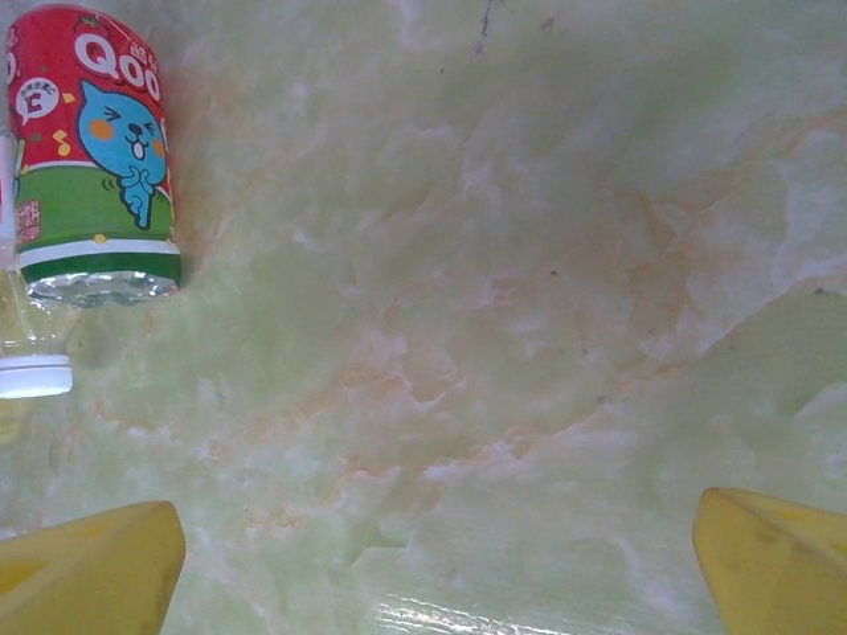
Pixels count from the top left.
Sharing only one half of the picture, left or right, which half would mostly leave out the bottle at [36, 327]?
Right.
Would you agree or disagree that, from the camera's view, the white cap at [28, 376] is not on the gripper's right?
Agree.
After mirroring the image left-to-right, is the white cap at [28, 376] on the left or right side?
Right.
